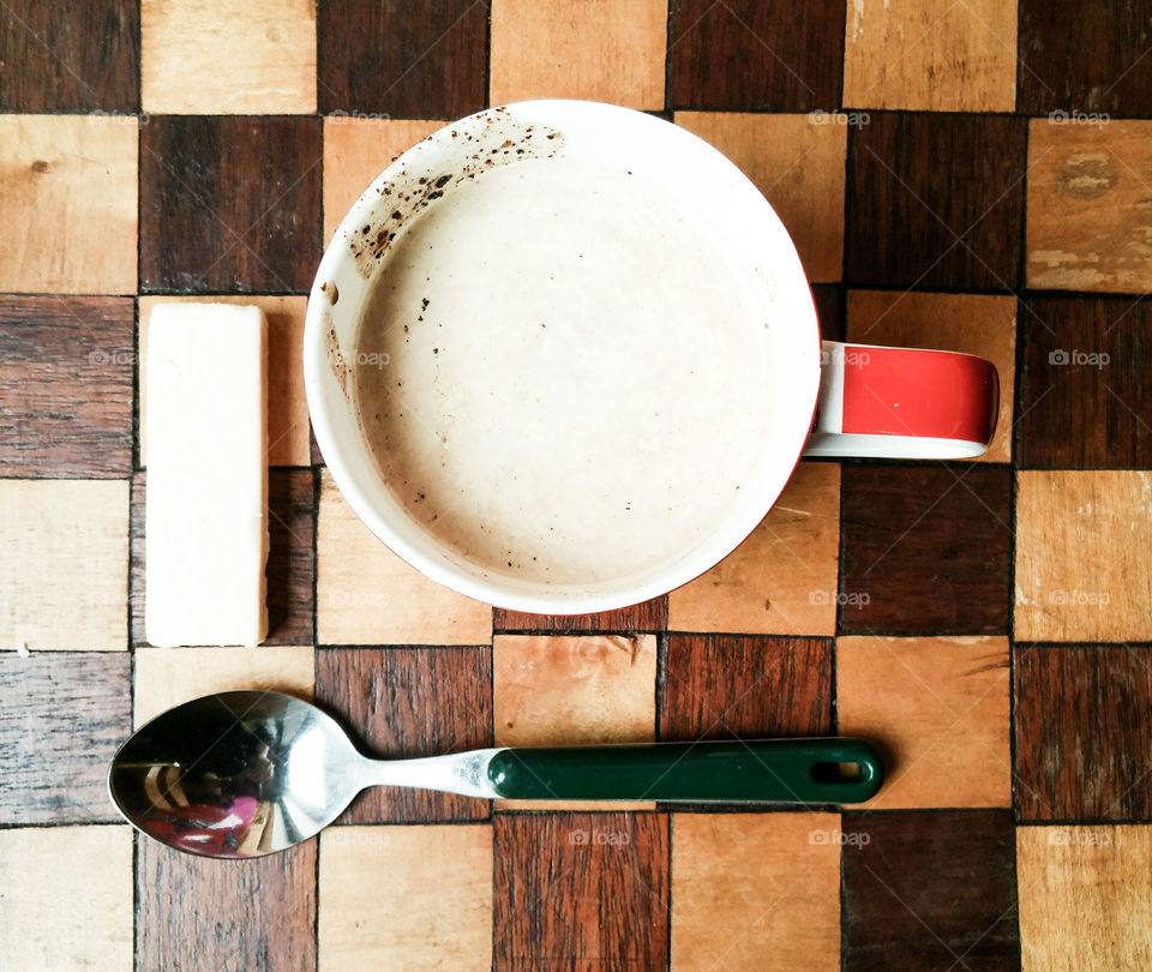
depth of the metal spoon
1: 36.3 cm
2: 22.9 cm
2
I'm wondering how far the spot at (143, 532) is from the spot at (803, 510).
1: 24.5 cm
2: 12.5 cm
2
Can you tell how far the white ceramic mug at pixel (769, 264) is from the camera?
1: 39.9 cm
2: 10.3 cm
3: 78.3 cm
4: 20.3 cm
4
depth from camera for the coffee mug at pixel (592, 360)
1: 21.0 cm
2: 14.1 cm
1
Work out how far the spot at (738, 251) is from the camera's viewpoint.
1: 21.0 cm
2: 38.4 cm
1
